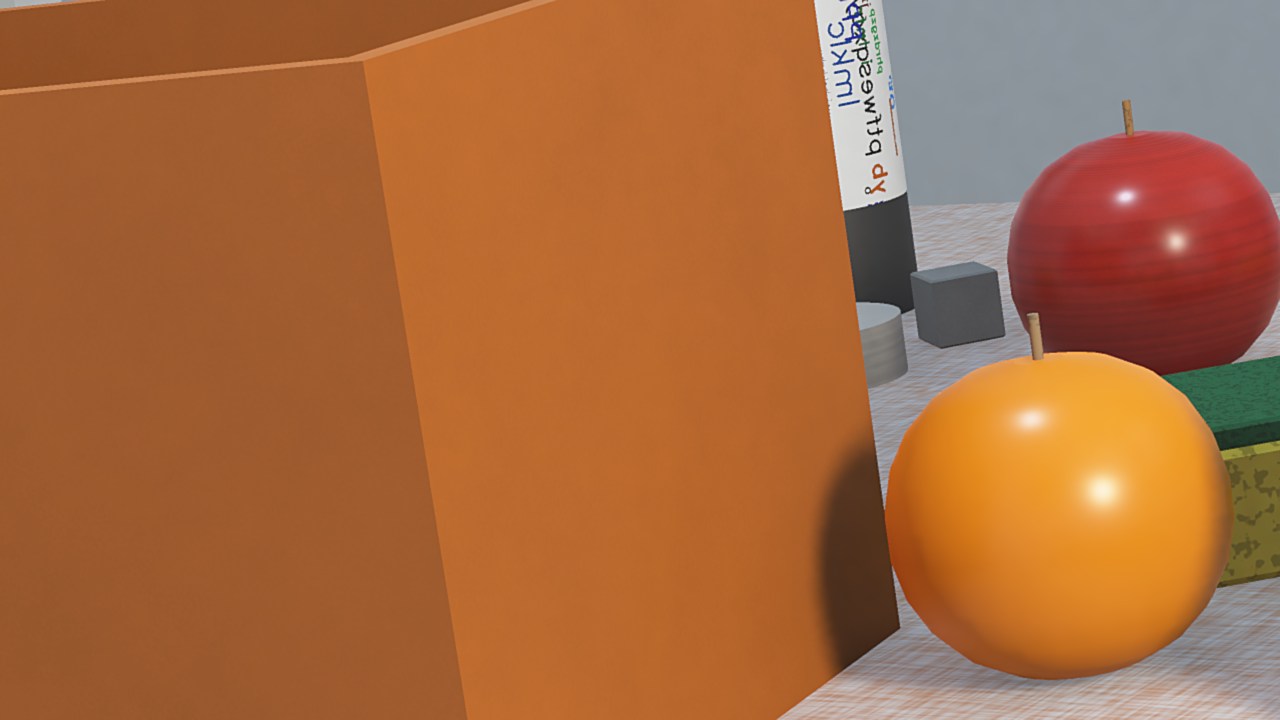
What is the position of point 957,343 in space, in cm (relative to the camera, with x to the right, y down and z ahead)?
(10.4, -0.5, 126.2)

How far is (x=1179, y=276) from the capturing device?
111.1cm

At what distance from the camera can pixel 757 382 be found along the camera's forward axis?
2.830 feet

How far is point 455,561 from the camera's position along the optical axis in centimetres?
74.3

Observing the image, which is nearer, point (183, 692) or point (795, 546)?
point (183, 692)

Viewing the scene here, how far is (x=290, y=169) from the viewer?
28.91 inches

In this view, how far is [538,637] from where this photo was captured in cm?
77.0

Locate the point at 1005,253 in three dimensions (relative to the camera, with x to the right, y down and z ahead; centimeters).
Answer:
(13.5, -3.9, 142.5)

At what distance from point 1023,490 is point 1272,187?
134.01 inches

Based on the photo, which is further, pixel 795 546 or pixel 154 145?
pixel 795 546

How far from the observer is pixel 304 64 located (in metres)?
0.731

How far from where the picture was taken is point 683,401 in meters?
0.830

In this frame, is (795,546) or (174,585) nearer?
(174,585)

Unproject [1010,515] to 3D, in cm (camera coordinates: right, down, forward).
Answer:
(7.9, 3.3, 82.7)

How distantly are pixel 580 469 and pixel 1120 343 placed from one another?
36.6 centimetres

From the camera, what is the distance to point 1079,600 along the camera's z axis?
32.62 inches

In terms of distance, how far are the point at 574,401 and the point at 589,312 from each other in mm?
20

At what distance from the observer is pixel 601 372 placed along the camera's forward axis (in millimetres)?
798

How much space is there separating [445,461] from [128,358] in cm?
6.9

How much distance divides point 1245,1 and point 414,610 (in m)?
3.487

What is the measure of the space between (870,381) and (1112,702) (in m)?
0.383
